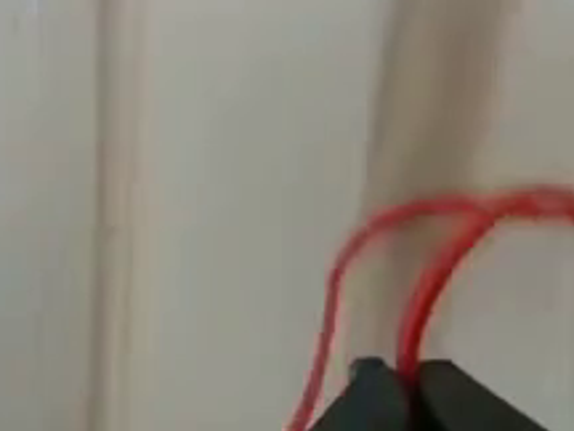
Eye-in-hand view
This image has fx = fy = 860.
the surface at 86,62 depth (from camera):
0.175 meters
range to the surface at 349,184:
0.169 meters
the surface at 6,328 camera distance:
0.190 meters
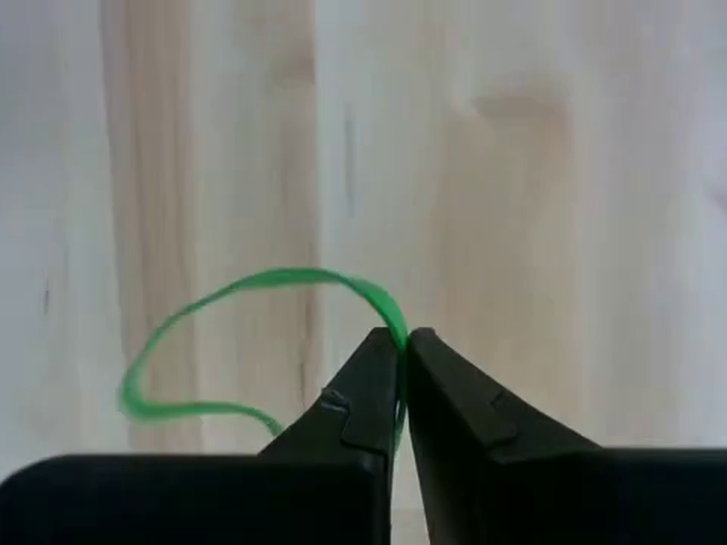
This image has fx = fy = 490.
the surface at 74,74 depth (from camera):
0.169 meters
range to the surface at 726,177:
0.169 meters
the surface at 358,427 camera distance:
0.064 meters
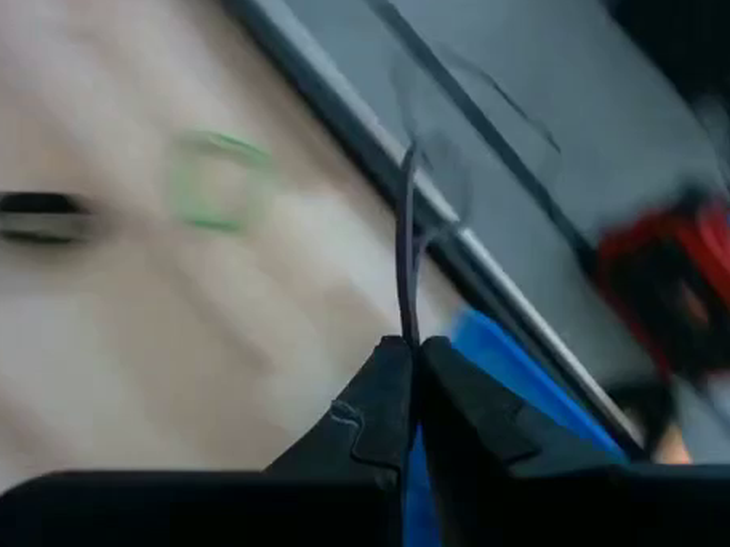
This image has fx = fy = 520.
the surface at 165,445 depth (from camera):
0.246 meters
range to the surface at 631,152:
1.894 meters
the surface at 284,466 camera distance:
0.059 meters
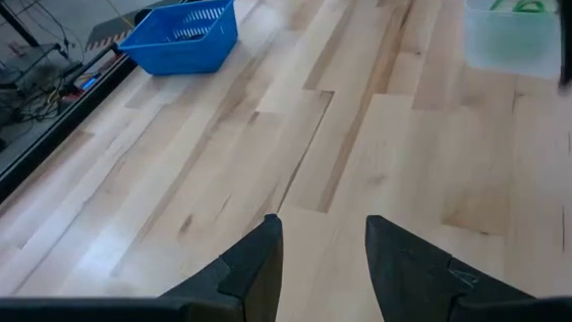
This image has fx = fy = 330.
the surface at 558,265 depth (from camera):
0.206 meters
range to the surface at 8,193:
0.420 meters
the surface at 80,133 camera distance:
0.467 meters
